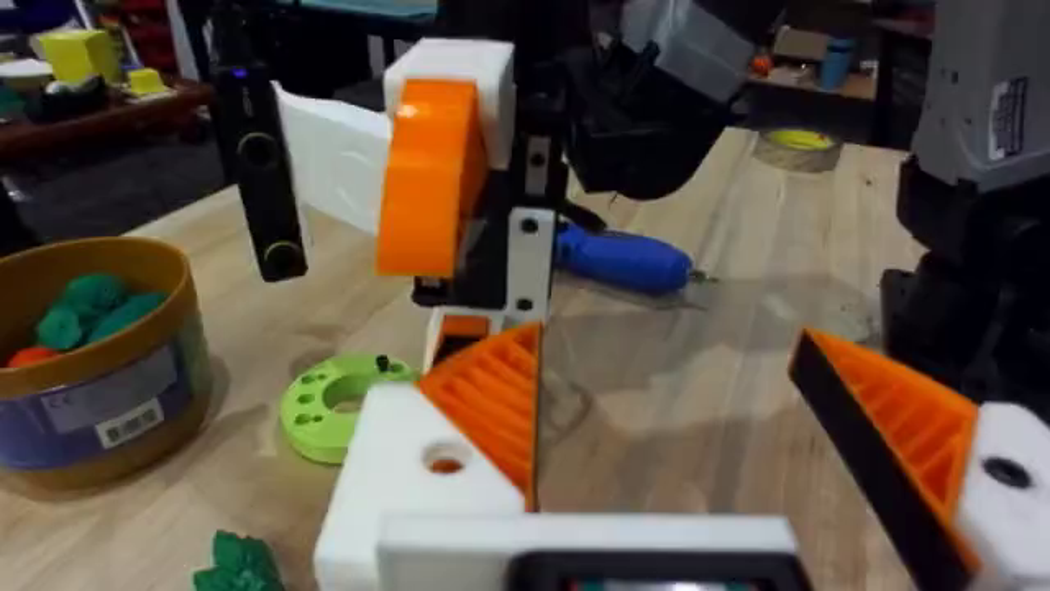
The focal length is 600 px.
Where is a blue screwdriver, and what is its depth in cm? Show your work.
Location: (629, 261)
Opposite edges: (624, 287), (635, 234)
Size in pixels = √((635 - 624)² + (287 - 234)²) = 54 px
True size ≈ 4.7 cm
Distance from the camera = focal length × true size / size in pixels = 600 × 4.7 / 54 = 52.2 cm
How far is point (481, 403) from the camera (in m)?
0.164
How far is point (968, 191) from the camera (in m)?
0.351
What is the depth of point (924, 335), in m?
0.444
